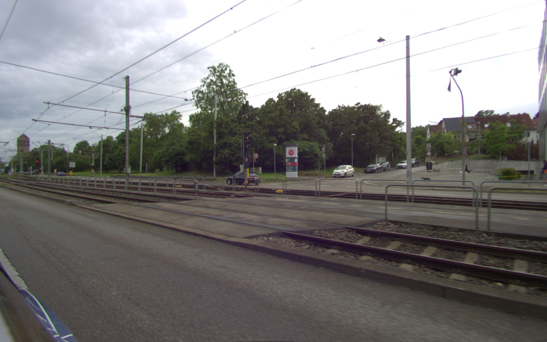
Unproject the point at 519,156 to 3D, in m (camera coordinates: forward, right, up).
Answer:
(54.29, 47.81, 2.44)

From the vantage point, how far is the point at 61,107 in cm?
2580

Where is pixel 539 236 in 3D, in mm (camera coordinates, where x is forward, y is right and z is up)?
(5545, 5277, -1257)

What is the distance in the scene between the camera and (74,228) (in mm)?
8037

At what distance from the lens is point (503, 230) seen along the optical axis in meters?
6.02

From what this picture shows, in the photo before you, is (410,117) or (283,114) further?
(283,114)

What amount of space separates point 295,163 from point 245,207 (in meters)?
23.5

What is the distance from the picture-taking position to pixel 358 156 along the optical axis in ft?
178

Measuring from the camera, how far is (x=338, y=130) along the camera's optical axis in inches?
2332

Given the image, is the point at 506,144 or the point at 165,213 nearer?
the point at 165,213

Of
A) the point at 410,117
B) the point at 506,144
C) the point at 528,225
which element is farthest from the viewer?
the point at 506,144

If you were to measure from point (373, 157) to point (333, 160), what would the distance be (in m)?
8.40

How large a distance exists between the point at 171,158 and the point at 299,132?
2236 centimetres

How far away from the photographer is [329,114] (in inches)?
2310

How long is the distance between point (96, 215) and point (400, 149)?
62018mm

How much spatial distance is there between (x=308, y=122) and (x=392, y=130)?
25.0m

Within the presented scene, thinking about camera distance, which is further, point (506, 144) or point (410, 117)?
point (506, 144)

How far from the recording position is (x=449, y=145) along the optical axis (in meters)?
53.7

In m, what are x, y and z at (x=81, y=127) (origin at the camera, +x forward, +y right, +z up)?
(26.82, -17.76, 3.88)

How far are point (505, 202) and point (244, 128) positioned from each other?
33.3 meters

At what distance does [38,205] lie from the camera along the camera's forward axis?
14.6 m

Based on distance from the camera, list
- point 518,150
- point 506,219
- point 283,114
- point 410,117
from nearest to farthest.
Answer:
1. point 506,219
2. point 410,117
3. point 283,114
4. point 518,150

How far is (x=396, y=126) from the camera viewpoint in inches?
2399
